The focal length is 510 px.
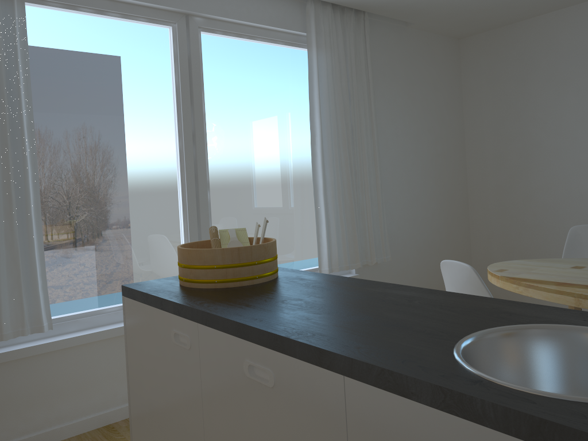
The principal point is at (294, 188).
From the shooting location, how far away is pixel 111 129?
305cm

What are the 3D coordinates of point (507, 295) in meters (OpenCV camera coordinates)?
(2.08, 1.04, 4.95)

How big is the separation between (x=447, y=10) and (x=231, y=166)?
7.62 ft

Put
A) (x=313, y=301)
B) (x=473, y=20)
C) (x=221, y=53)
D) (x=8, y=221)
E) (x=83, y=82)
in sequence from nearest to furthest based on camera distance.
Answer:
(x=313, y=301) < (x=8, y=221) < (x=83, y=82) < (x=221, y=53) < (x=473, y=20)

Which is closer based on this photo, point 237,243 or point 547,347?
point 547,347

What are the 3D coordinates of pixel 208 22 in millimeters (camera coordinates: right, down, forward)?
(-579, -1126, 3453)

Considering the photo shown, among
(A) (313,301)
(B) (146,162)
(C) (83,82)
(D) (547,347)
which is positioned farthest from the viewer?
(B) (146,162)

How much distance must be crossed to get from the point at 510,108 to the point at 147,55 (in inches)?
134

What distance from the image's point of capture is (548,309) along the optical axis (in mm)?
1240

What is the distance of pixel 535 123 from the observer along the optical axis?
15.3 ft

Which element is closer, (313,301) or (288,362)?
(288,362)

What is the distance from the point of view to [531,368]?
3.57 ft

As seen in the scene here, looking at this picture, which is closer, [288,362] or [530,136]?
[288,362]

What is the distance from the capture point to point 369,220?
4149 millimetres

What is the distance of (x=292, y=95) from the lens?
3.93 m

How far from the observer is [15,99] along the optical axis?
2602 mm

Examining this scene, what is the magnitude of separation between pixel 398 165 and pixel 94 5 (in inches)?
109

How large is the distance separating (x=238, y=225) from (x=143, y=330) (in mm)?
1819

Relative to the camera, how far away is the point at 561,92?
447 cm

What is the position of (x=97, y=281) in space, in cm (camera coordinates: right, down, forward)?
(-115, 54, 297)

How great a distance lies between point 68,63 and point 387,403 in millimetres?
2705

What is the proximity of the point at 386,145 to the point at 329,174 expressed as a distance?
81cm

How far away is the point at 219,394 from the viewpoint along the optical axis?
139 centimetres
